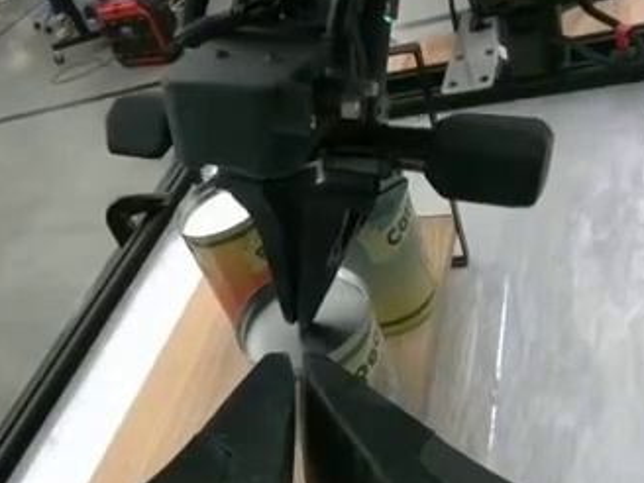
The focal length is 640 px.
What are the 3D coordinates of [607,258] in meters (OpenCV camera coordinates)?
(0.194, 0.012, 0.465)

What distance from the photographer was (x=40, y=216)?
2761 millimetres

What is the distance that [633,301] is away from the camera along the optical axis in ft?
1.42

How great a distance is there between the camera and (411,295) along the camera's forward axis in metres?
0.40

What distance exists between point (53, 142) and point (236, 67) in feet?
11.52

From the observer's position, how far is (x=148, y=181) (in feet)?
8.79

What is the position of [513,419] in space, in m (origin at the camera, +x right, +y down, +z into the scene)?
(0.112, 0.106, 0.391)

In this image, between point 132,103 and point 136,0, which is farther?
point 136,0

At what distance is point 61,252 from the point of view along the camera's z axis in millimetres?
2469

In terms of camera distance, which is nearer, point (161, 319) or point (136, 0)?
point (161, 319)

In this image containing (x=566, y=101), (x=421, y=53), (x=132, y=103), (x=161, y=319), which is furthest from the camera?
(x=421, y=53)

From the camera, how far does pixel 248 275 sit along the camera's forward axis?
0.40 metres

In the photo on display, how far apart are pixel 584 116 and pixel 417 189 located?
15.8 cm

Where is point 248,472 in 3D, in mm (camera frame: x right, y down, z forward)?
(-8, 24, 63)

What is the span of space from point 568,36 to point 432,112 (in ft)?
0.70

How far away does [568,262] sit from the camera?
1.555ft

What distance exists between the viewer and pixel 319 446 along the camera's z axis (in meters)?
0.09

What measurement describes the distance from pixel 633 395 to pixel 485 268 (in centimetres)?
14.0

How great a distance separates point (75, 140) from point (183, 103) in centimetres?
336.9

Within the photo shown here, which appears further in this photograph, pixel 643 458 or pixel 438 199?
pixel 438 199

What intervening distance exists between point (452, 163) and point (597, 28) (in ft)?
1.73

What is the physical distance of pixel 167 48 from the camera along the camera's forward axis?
358.3 centimetres

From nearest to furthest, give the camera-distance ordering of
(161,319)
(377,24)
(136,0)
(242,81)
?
(242,81)
(377,24)
(161,319)
(136,0)
